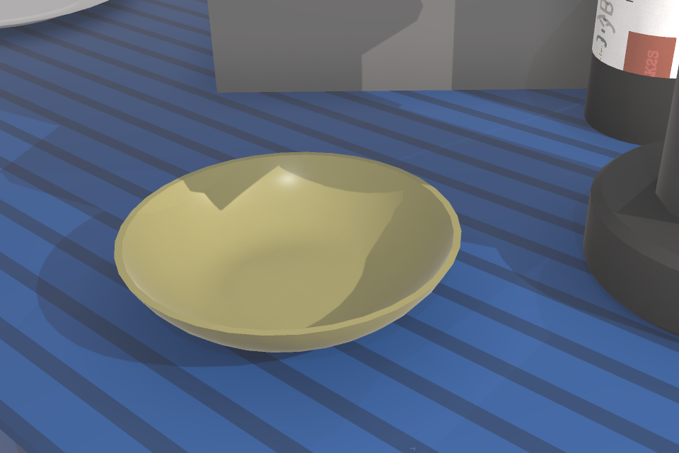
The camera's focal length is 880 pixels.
Operator: distance camera the spot at pixel [206, 51]
Give it in cm.
Robot: 62.9 centimeters
Operator: Need to know if the spot at pixel [119, 52] is further from the camera than the bowl located at [288, 249].
Robot: yes
Operator: How far does the camera sit from the spot at pixel [644, 383], in cm?
Robot: 31.8 centimeters
